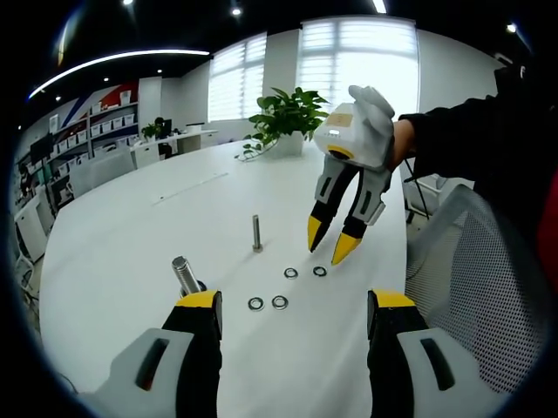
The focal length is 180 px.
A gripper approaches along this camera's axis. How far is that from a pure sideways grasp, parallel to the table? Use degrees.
28
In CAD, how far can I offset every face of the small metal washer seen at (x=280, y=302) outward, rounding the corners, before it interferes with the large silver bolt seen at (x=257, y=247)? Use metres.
0.091
